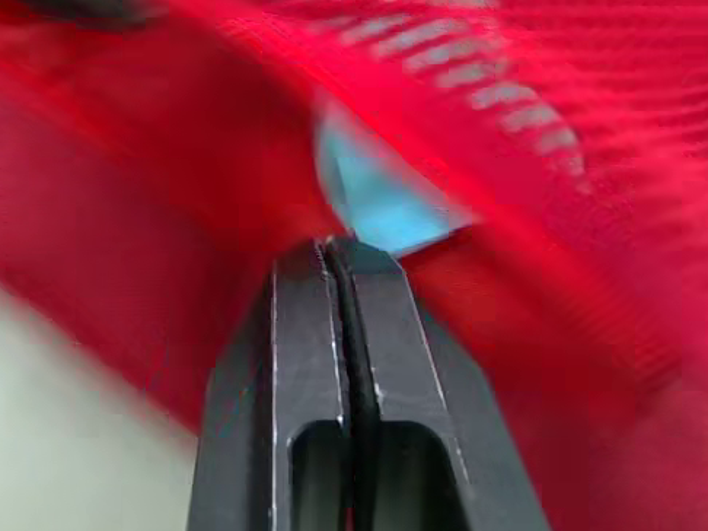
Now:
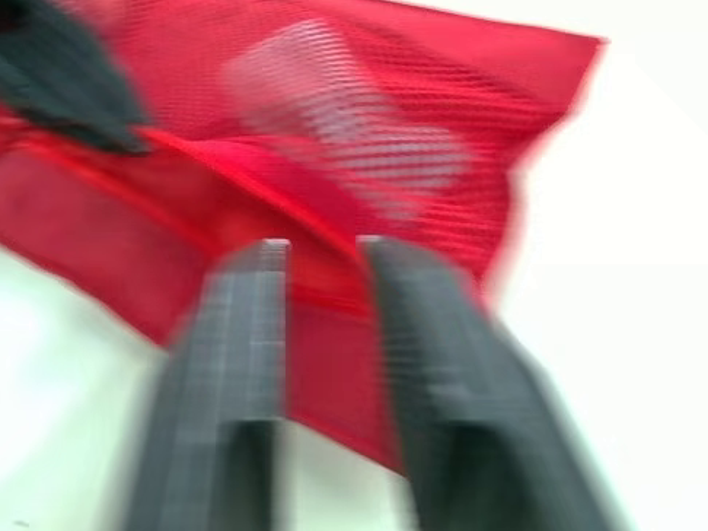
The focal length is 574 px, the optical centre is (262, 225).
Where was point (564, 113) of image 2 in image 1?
out of view
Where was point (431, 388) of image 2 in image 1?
on the gripper
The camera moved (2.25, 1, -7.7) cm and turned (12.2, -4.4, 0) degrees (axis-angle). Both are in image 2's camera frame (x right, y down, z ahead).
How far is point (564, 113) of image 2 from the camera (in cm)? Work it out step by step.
Same point in image 1: out of view, so can't triangulate
Depth ≈ 20.1 cm
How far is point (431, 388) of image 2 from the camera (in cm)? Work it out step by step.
Same point in image 1: it moves with the camera, so can't triangulate
Depth ≈ 6.2 cm
